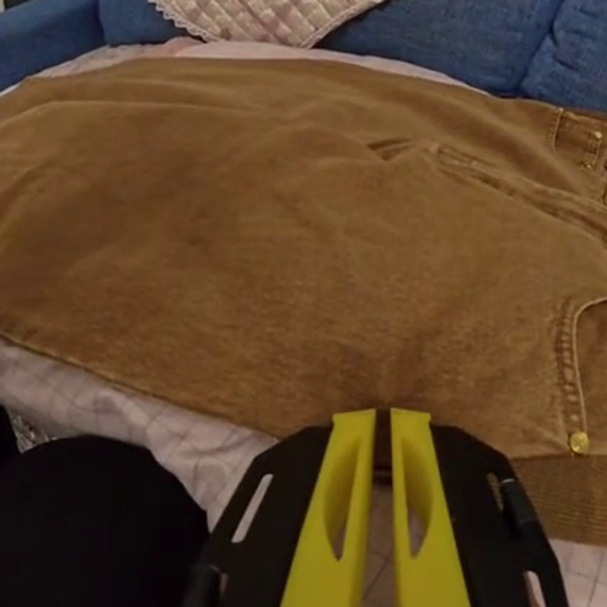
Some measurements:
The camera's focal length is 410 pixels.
1. ok so the spot at pixel (574,456) and the spot at pixel (163,124), which one is further away from the camera in this shot
The spot at pixel (163,124).
2. Compute the norm of the vector from the spot at pixel (163,124) to the spot at pixel (141,153).
0.092 m.
3. Answer this for the image: the spot at pixel (205,220) closer to the camera than the spot at pixel (555,516)? True or false?
False.
4. Which has the larger depth value, the spot at pixel (591,147) or the spot at pixel (141,153)?
The spot at pixel (591,147).
5. Distance of the spot at pixel (594,148) from the lens?
0.764 m.
6. I want to know how far the spot at pixel (574,456) is from the spot at pixel (555,516).
0.064 m.
